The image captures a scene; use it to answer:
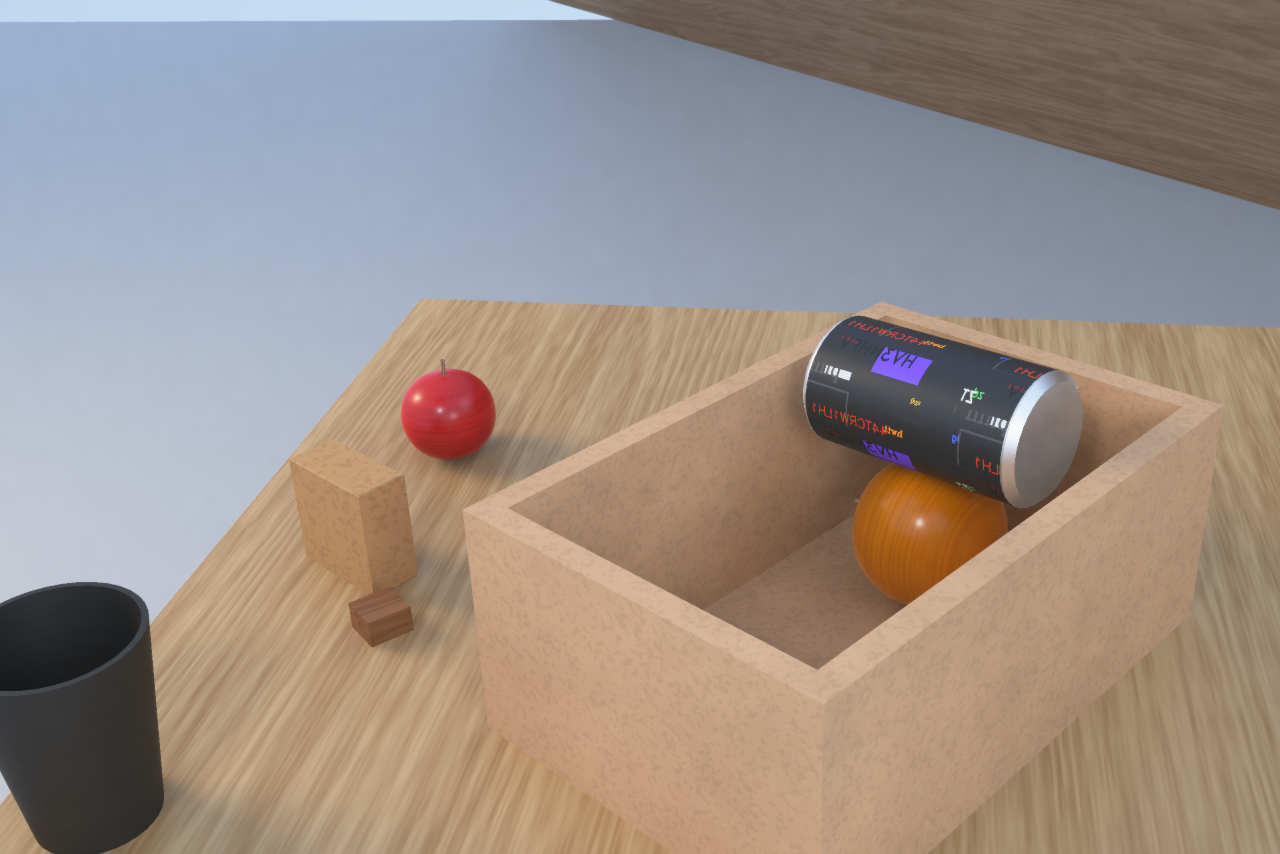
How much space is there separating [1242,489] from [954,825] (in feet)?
1.142

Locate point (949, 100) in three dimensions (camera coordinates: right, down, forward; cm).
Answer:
(81.9, -86.4, 383.0)

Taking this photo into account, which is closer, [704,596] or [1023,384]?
[1023,384]

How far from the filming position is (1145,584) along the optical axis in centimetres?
68.3

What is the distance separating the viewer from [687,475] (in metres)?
0.713

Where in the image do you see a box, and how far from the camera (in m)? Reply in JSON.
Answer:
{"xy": [354, 516], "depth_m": 0.766}

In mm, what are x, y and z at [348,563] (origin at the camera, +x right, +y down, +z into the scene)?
(-159, 75, 791)

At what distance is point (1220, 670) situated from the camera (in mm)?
698

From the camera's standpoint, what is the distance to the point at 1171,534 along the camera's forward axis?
27.04 inches

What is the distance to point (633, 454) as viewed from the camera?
26.73 inches

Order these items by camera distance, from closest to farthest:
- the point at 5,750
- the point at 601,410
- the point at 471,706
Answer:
1. the point at 5,750
2. the point at 471,706
3. the point at 601,410

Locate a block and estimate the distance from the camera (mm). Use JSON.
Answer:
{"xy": [381, 616], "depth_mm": 744}

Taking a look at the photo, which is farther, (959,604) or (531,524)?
(531,524)

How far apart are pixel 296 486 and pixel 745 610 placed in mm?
258

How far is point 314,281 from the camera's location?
9.779ft

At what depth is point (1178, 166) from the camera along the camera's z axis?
3.283m

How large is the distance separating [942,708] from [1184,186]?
298.3 centimetres

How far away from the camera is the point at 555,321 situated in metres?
1.111

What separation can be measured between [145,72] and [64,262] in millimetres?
1777
